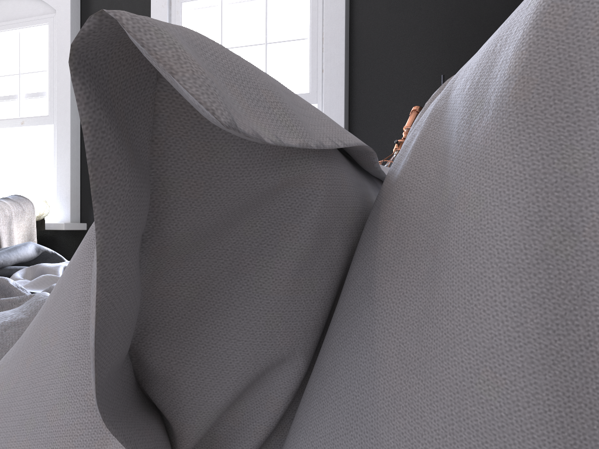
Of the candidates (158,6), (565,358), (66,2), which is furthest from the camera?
(66,2)

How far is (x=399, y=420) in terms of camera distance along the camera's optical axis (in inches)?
10.5

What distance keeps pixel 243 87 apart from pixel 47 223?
5.35 m

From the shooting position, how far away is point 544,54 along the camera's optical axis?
0.78 feet

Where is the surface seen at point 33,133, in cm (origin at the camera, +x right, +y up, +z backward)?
(-277, 106, -540)

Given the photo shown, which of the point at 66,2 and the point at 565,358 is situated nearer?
the point at 565,358

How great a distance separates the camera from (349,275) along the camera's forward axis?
0.35 metres

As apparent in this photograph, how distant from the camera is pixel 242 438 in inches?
14.4

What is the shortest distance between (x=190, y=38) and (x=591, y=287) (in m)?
0.20

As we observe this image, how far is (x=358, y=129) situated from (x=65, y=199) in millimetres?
2972

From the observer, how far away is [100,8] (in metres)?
5.12

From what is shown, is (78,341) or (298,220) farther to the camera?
(78,341)

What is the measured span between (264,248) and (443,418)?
14 cm

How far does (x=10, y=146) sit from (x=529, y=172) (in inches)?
245

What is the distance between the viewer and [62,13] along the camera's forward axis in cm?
511

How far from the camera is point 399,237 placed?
1.02 ft

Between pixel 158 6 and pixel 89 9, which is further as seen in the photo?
pixel 89 9

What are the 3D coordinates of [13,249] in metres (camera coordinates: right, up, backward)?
(-1.07, -0.06, -1.94)

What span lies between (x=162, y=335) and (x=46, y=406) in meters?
0.14

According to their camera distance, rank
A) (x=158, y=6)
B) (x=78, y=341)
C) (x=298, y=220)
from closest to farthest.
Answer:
1. (x=298, y=220)
2. (x=78, y=341)
3. (x=158, y=6)

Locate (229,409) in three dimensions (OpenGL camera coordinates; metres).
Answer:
(-0.05, -0.12, -0.37)

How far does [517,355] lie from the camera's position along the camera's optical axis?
0.74 ft

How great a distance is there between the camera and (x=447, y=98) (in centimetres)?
33
